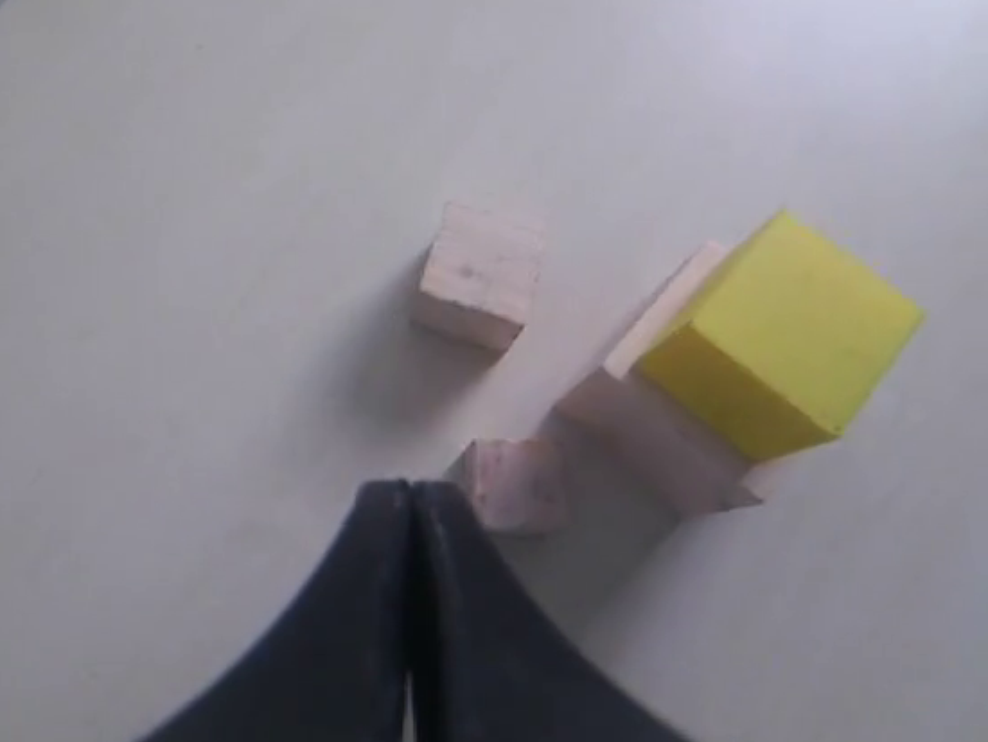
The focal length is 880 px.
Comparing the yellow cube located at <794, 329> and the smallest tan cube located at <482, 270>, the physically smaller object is the smallest tan cube.
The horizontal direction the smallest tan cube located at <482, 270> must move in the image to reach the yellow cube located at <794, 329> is right.
